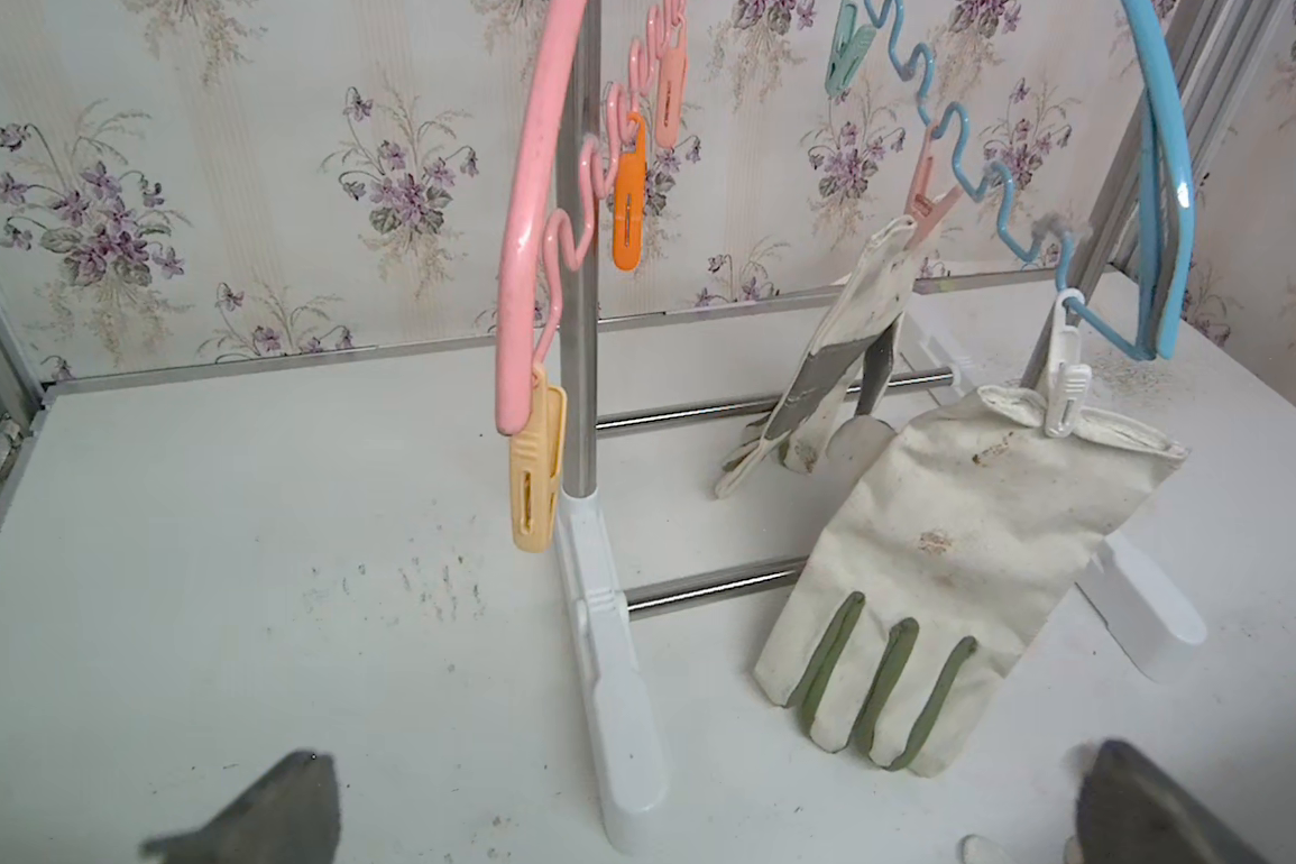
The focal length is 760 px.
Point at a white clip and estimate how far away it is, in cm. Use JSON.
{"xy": [1064, 385], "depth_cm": 37.2}
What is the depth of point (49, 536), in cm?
50.4
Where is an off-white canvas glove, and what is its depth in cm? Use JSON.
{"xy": [974, 521], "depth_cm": 43.0}
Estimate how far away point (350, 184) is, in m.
0.616
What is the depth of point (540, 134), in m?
0.213
